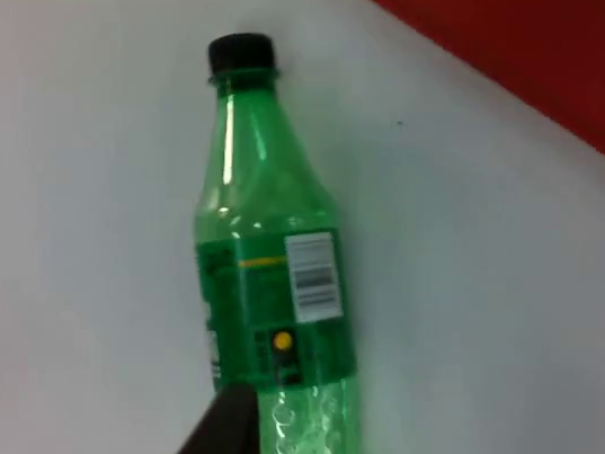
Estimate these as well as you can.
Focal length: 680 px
- Depth estimate for the tray at pixel <537, 42>, please.
- 32 centimetres
- Let me know the depth of pixel <382, 335>.
- 32 centimetres
- Is pixel <589, 418> more in the foreground than pixel <322, 425>?
- No
- Please tell me the depth of pixel <501, 370> as seen from the camera.
- 31 centimetres
- Tell me the distance from the viewpoint to pixel <368, 265>.
- 32 centimetres
